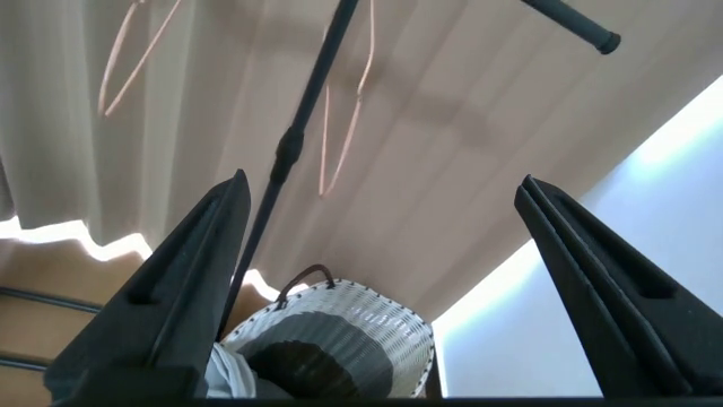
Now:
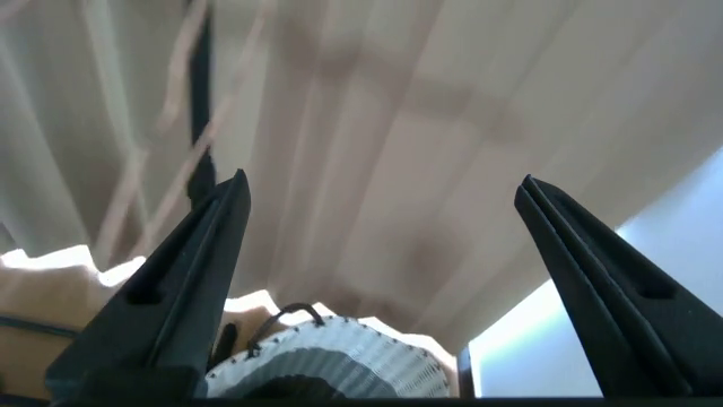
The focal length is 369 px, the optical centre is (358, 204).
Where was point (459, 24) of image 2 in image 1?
[458, 53]
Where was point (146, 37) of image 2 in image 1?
[213, 33]
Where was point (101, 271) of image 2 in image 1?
[97, 246]
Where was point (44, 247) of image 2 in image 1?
[41, 220]
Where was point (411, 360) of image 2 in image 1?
[401, 318]
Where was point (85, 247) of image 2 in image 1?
[80, 222]
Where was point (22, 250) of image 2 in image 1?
[16, 221]
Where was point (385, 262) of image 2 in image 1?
[369, 248]
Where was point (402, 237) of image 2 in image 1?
[387, 225]
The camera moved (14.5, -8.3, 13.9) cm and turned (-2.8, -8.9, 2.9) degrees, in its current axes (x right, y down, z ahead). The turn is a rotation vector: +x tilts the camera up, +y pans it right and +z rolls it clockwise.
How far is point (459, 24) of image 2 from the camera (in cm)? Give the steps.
In image 1: (458, 53)
Lens distortion: small
Corrected for the turn = (458, 53) rotated by (2.8, 8.9, -2.9) degrees = (517, 15)
Shift in x = 517 - 459 = 58 px
Pixels from centre = 517 - 358 = 159 px
Depth = (focal length * move right - pixels from centre * move ahead) / shift = (369 * 14.5 - 159 * 13.9) / 58 = (5350.5 - 2210.1) / 58 = 3140.4 / 58 = 54.1 cm
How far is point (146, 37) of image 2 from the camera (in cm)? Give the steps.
In image 1: (213, 33)
Lens distortion: small
Corrected for the turn = (213, 33) rotated by (2.8, 8.9, -2.9) degrees = (265, 26)
Shift in x = 265 - 146 = 119 px
Pixels from centre = 265 - 358 = -93 px
Depth = (focal length * move right - pixels from centre * move ahead) / shift = (369 * 14.5 - (-93) * 13.9) / 119 = (5350.5 - (-1292.7)) / 119 = 6643.2 / 119 = 55.8 cm
